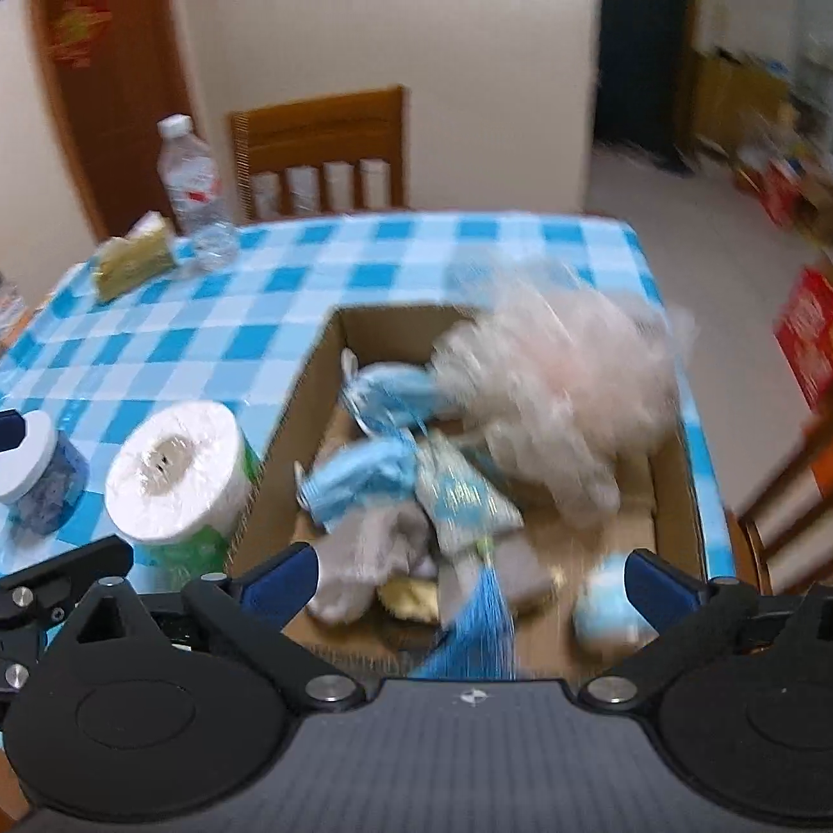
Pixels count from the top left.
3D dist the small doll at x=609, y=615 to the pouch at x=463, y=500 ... 9.9 cm
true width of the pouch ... 3.9 cm
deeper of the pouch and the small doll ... the pouch
